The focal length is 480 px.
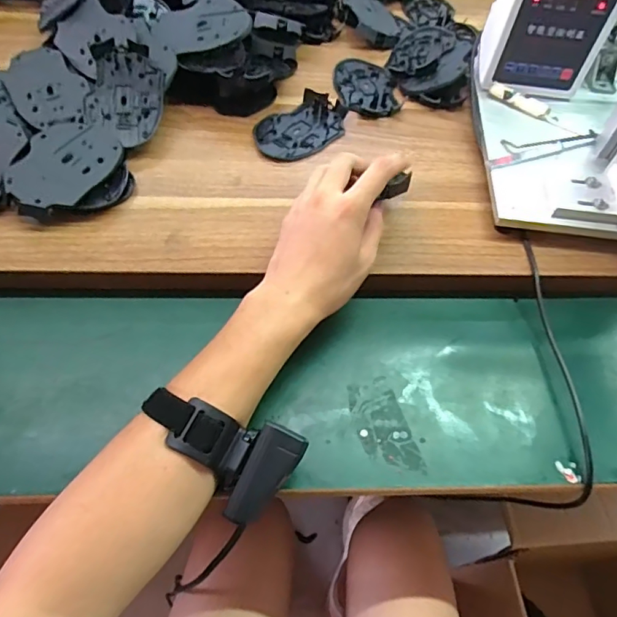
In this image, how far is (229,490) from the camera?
12.51 inches

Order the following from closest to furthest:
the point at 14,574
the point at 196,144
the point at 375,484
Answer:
the point at 14,574
the point at 375,484
the point at 196,144

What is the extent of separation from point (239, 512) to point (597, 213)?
0.410 m

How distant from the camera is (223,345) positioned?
1.116 ft

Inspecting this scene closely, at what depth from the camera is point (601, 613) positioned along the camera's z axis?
94.3 centimetres

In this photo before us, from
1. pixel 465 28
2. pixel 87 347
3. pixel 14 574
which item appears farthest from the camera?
pixel 465 28

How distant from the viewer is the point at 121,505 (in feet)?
0.907

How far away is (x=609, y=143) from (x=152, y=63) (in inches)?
18.85

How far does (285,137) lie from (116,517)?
41.3 centimetres

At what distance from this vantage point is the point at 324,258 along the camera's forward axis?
36.5 centimetres

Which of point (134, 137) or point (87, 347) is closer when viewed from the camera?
point (87, 347)

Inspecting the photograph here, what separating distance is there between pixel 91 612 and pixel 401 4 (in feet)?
2.744

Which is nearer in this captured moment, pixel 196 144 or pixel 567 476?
pixel 567 476

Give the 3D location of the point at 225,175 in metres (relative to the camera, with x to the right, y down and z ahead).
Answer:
(-0.084, -0.134, 0.497)

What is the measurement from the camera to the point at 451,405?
0.397 metres

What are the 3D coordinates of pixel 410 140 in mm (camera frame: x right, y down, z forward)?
(114, -187, 554)

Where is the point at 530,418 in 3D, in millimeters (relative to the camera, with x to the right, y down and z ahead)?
(183, 91, 395)

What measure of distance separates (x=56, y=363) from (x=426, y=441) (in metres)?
0.303

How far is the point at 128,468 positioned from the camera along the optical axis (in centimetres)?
29.0

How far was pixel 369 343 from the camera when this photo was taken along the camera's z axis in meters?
0.430

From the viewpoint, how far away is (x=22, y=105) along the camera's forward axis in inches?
19.98

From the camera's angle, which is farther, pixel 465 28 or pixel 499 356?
pixel 465 28

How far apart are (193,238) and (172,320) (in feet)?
0.270
